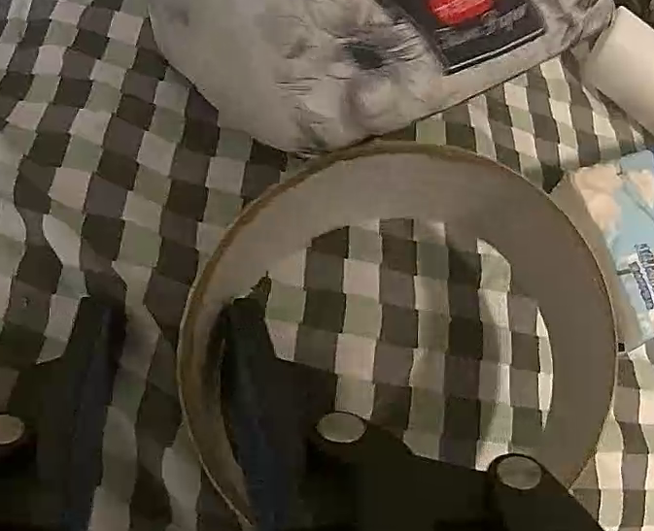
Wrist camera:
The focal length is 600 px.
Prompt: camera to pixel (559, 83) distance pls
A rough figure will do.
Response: approximately 0.20 m

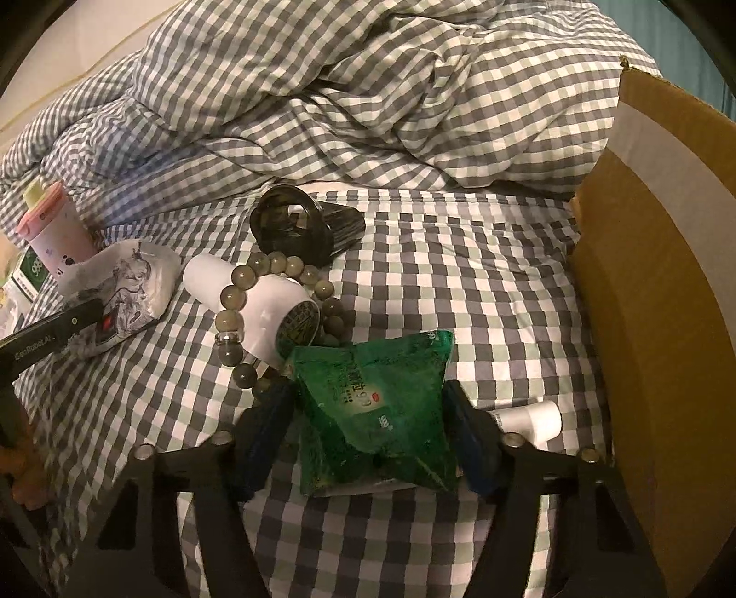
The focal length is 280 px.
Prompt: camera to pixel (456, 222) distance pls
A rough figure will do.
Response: approximately 0.21 m

